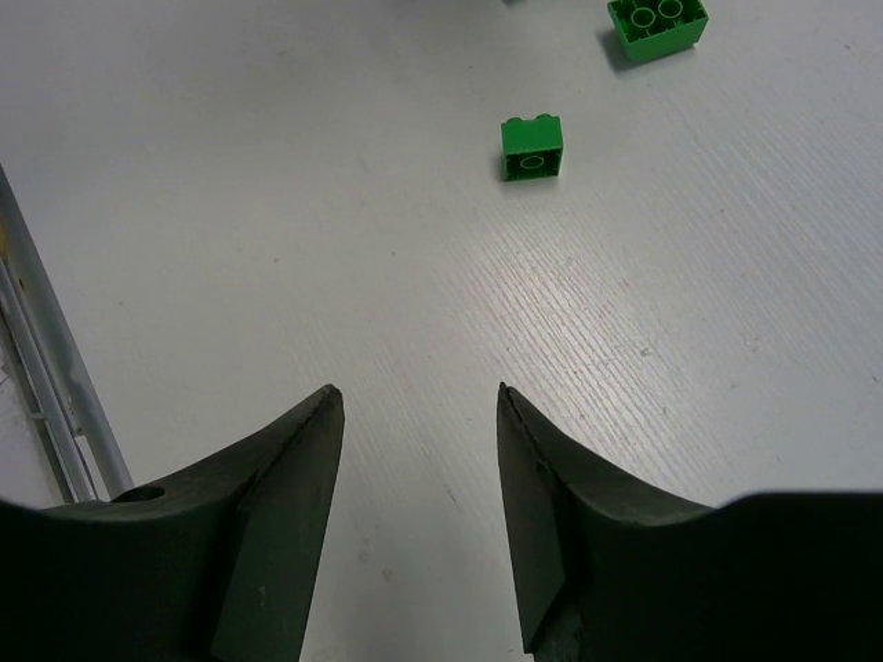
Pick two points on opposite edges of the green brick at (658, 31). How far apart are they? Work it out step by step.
Real span: about 5.0 cm
Edge pixels: (617, 31), (702, 31)
Span in pixels = 702 - 617 = 85 px
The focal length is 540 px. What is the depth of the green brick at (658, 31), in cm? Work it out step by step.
Distance = focal length * real span / span in pixels = 540 * 5.0 / 85 = 31.8 cm
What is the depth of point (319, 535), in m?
0.124
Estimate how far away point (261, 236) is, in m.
0.331
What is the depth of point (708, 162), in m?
0.307
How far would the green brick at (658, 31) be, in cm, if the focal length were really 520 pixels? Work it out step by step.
Distance = focal length * real span / span in pixels = 520 * 5.0 / 85 = 30.6 cm
